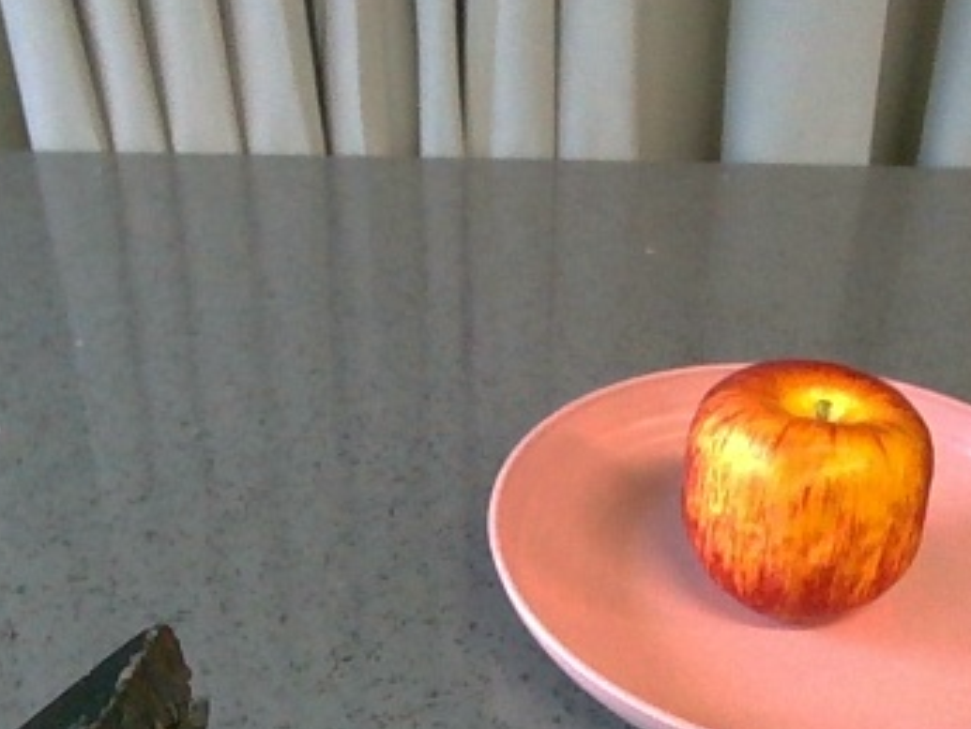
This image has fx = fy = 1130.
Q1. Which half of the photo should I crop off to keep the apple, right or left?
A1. Left.

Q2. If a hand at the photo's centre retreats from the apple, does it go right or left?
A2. Left.

